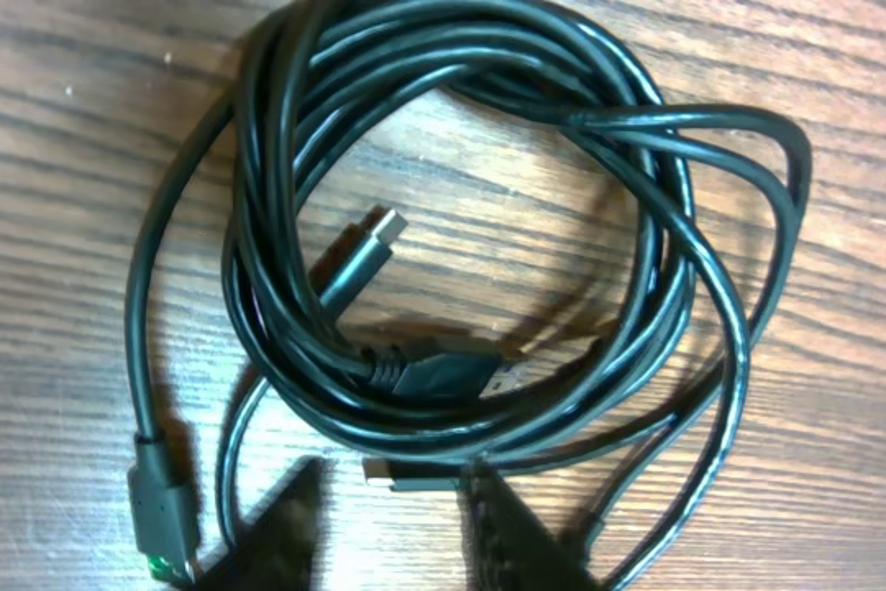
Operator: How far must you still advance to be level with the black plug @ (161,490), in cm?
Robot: 2.3 cm
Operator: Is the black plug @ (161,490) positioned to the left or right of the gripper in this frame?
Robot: left
